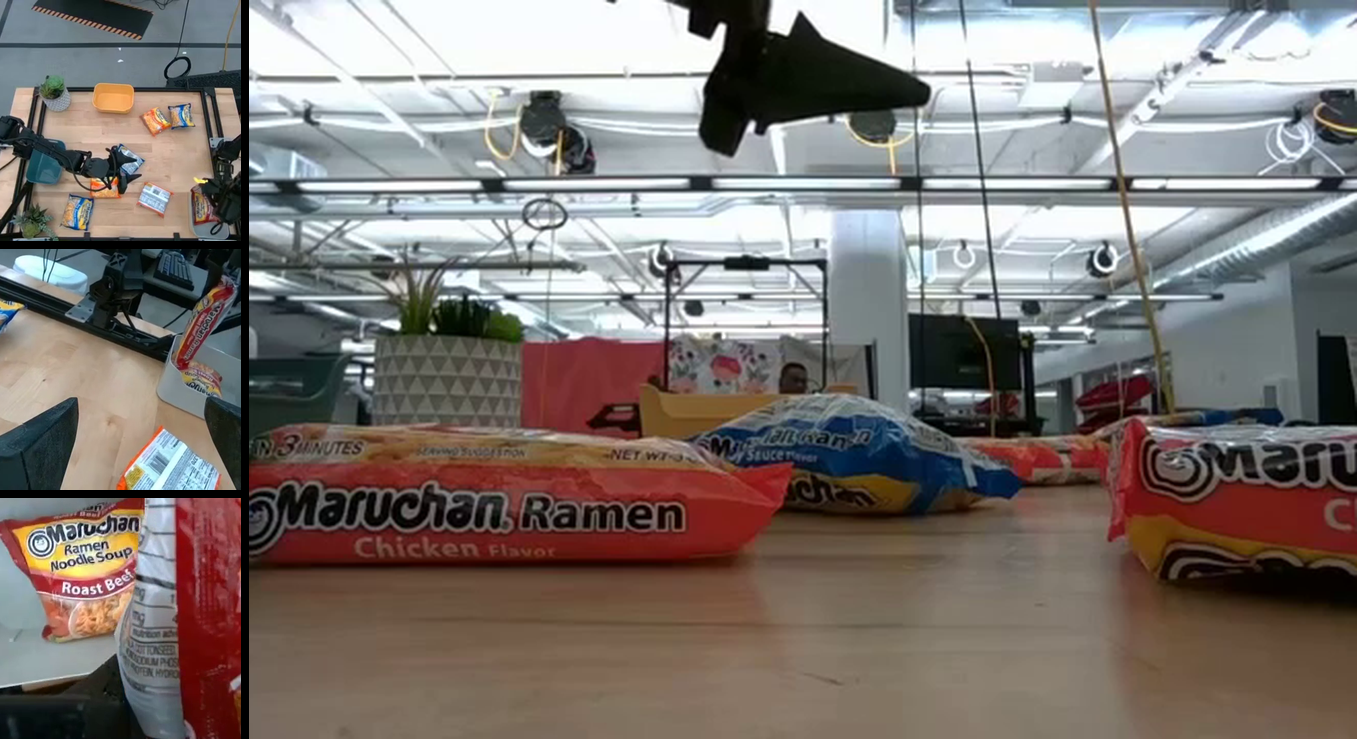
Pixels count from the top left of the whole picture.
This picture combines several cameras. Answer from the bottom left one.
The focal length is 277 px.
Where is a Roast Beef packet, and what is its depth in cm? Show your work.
Position in the image: (86, 565)
Opposite edges: (70, 514), (96, 636)
Size in pixels = √((96 − 70)² + (636 − 514)²) = 125 px
Actual size ≈ 10.4 cm
Depth = focal length × actual size ÷ size in pixels = 277 × 10.4 ÷ 125 = 23.0 cm
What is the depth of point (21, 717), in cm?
3.5
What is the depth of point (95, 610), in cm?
23.1
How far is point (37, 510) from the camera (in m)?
0.236
